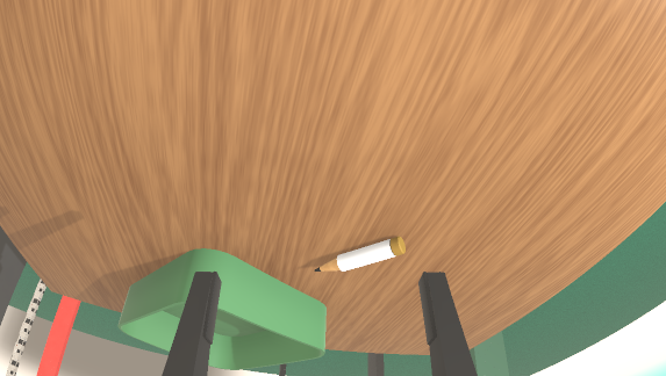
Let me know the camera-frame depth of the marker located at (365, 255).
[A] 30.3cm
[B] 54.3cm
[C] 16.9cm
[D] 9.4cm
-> [A]
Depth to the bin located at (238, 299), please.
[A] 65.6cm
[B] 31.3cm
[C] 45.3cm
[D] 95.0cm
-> [B]
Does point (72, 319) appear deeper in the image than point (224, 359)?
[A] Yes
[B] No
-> [A]
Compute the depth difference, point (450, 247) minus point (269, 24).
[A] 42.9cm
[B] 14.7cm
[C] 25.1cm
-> [B]
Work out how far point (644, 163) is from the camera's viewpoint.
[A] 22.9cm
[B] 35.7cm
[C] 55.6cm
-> [A]
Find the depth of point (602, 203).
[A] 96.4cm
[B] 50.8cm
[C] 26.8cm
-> [C]
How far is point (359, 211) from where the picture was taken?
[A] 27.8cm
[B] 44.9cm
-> [A]
